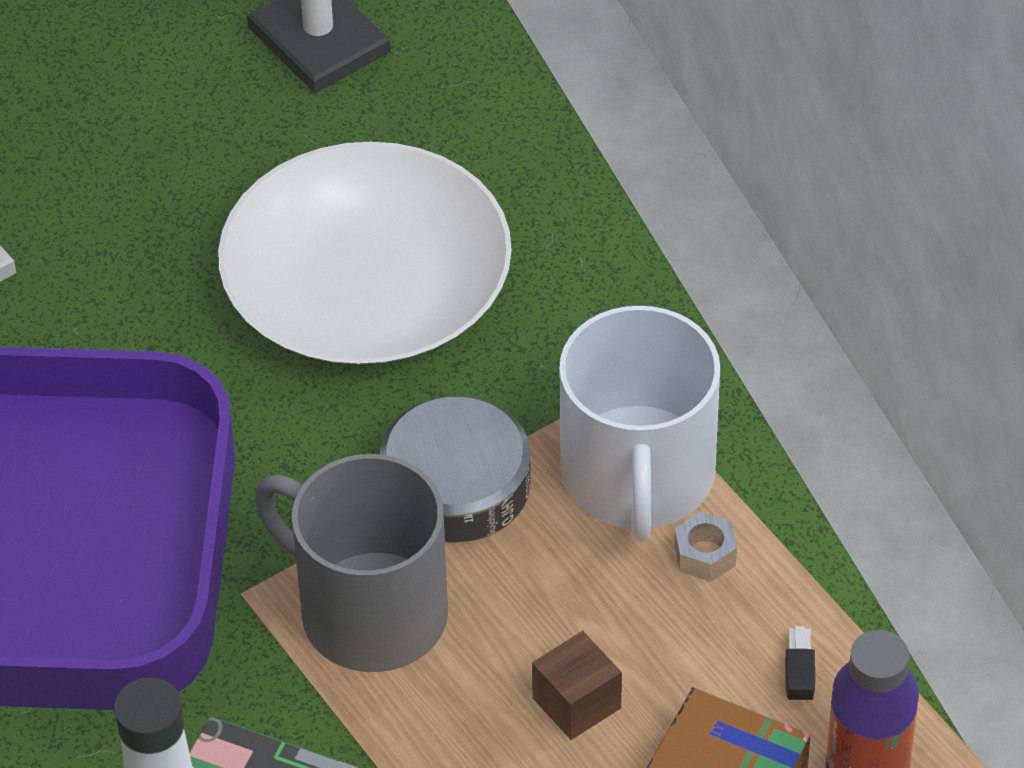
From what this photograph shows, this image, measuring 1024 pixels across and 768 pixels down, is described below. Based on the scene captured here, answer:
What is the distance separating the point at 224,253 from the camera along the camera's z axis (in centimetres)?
220.7

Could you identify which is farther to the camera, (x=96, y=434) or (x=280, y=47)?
(x=280, y=47)

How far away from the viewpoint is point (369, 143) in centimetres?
226.0

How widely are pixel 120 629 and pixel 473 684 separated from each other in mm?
200

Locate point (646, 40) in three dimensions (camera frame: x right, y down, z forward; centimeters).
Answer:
(11.8, -30.0, 327.0)

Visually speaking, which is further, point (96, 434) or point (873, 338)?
point (873, 338)

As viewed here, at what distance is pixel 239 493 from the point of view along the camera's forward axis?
213.6 cm

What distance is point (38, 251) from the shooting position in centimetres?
225.3

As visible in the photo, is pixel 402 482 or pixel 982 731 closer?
pixel 402 482

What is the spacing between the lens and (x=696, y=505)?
2.120 meters

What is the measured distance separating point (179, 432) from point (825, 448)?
94.0 centimetres

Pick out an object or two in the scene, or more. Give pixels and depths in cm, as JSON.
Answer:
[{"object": "mug", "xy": [363, 535], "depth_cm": 208.7}, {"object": "bowl", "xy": [364, 252], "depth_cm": 224.4}]

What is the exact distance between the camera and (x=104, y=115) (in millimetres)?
2323

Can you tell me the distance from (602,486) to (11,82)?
50.6 centimetres

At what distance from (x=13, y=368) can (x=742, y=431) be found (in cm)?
42.3

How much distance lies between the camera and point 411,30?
236.5 cm

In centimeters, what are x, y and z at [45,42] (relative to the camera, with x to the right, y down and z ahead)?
(-29.5, -21.6, 236.3)

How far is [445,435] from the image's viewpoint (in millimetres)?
2114
